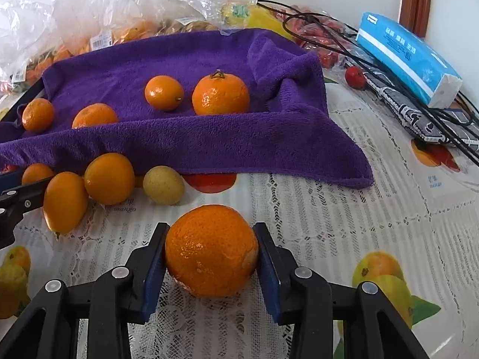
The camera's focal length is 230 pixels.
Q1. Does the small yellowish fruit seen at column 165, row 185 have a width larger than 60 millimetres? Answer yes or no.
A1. no

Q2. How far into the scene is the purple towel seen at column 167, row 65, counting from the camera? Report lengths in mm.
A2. 272 millimetres

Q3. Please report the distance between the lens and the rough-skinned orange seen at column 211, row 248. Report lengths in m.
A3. 0.085 metres

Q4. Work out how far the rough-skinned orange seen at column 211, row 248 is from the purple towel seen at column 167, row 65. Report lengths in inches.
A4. 10.1 inches

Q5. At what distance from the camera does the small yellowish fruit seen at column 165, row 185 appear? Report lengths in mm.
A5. 134 millimetres

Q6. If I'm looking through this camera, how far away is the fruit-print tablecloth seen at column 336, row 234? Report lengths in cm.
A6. 11.8 centimetres

